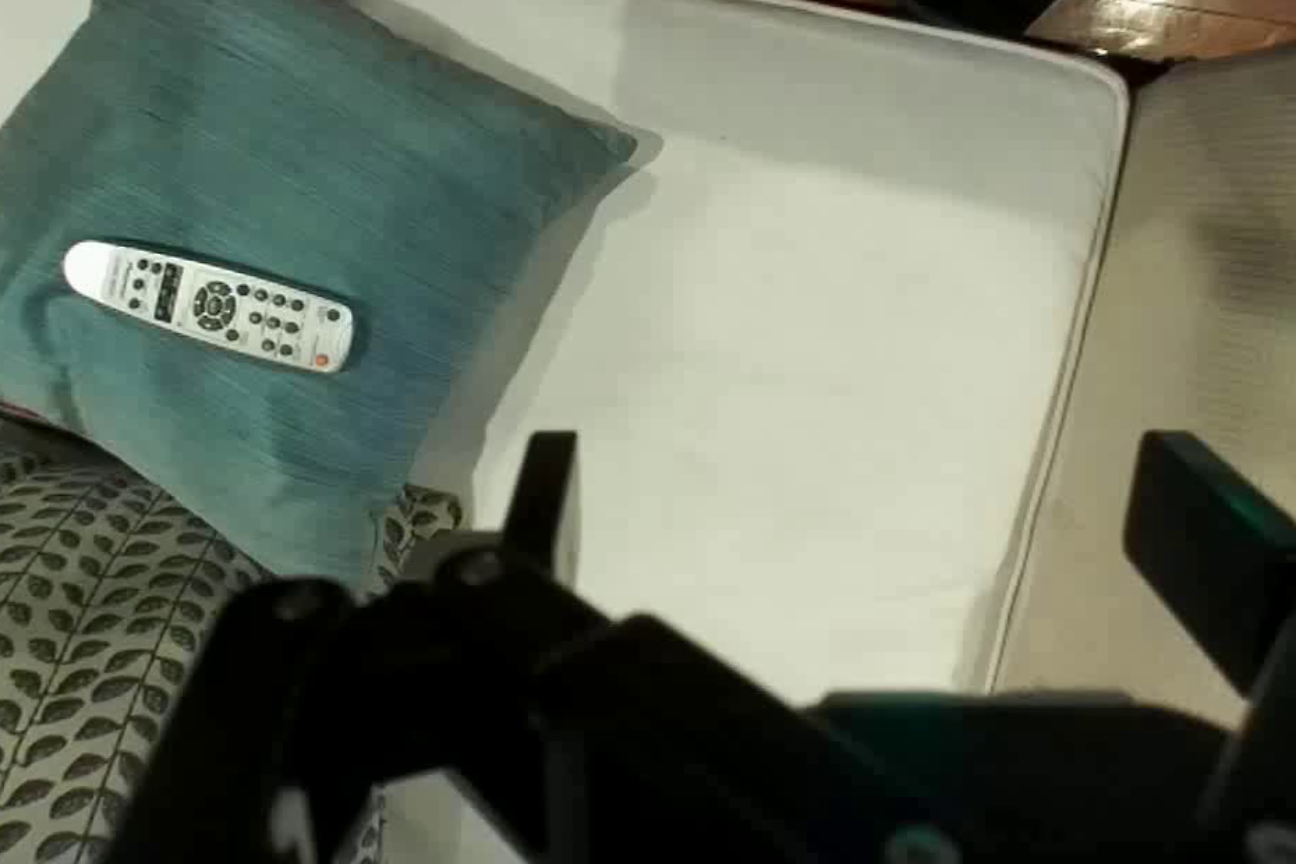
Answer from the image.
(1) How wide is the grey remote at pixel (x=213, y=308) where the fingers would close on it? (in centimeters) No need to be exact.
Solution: about 5 centimeters
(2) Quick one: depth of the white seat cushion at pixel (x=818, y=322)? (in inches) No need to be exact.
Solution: about 28 inches
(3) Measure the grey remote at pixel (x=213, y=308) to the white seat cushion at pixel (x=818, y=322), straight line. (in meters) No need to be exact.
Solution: about 0.39 meters
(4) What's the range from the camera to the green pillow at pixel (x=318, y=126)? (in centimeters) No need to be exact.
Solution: about 62 centimeters
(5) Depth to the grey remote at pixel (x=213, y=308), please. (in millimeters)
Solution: about 600 millimeters
